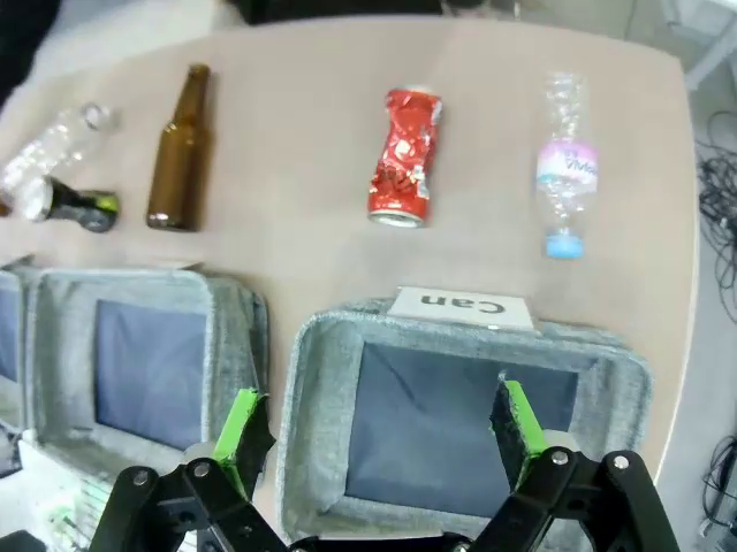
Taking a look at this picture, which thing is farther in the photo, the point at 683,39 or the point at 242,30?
the point at 683,39

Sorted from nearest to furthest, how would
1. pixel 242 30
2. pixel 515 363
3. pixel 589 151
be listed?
pixel 589 151 → pixel 515 363 → pixel 242 30

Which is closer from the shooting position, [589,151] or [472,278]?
[589,151]

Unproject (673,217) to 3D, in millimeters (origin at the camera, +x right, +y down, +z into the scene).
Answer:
(298, -64, 330)

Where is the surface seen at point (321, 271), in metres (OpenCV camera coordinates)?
(-0.046, -0.011, 0.402)

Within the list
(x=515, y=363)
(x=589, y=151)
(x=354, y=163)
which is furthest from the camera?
(x=354, y=163)

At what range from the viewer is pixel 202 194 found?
0.43 metres

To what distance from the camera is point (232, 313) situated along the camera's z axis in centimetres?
34.5

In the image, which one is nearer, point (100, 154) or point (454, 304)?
point (454, 304)

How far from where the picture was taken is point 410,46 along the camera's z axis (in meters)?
0.39

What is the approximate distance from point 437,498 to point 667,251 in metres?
0.33

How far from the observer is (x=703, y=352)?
988 millimetres

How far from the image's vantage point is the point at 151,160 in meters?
0.45

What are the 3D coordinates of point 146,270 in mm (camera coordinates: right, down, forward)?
(-202, -12, 343)

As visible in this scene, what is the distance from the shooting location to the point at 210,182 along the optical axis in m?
0.43

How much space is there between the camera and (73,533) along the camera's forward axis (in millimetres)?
613

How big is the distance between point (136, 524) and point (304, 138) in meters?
0.40

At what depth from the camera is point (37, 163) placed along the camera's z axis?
507 millimetres

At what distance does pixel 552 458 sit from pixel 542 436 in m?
0.01

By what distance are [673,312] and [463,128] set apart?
0.899ft

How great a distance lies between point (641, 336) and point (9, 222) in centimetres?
91.2

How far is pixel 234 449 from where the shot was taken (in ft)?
0.34

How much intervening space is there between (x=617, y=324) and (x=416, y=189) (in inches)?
8.90
